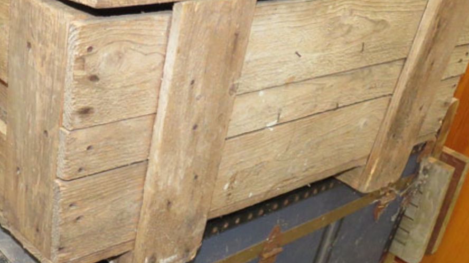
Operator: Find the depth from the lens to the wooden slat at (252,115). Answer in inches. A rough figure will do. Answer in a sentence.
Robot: It's about 42 inches away.
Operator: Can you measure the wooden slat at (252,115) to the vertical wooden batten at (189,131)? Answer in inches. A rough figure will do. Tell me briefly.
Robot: About 5 inches, straight-line.
